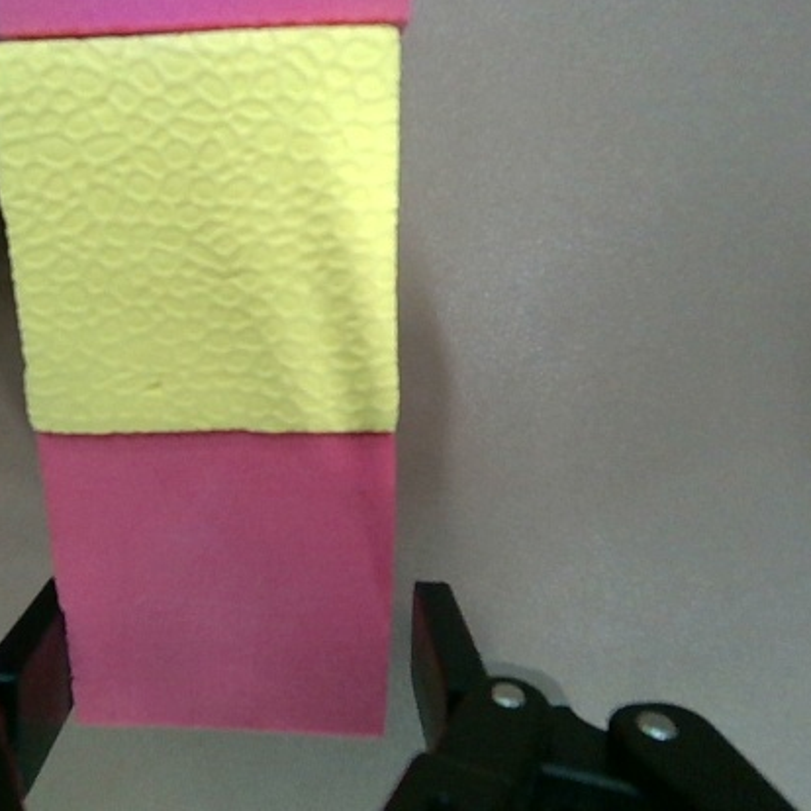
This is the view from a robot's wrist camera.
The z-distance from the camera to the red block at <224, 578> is 13.2 cm.
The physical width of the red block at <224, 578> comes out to 6.0 cm.
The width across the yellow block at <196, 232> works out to 5.8 cm.
